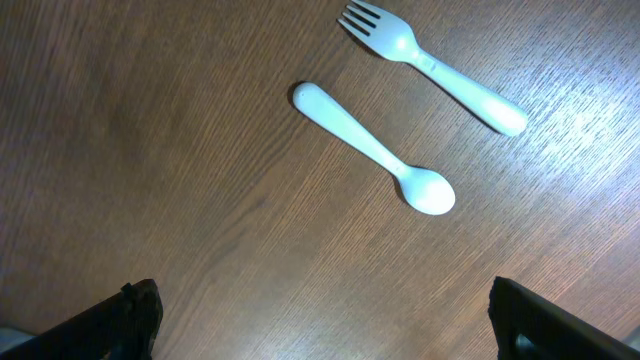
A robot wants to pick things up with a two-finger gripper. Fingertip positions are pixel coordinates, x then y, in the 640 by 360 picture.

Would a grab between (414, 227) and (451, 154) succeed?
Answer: Yes

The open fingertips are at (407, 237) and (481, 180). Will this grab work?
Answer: No

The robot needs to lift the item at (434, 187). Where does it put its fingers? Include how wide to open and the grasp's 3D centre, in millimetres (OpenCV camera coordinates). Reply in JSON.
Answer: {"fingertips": [[391, 221], [466, 162]], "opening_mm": 77, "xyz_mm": [91, 12, 267]}

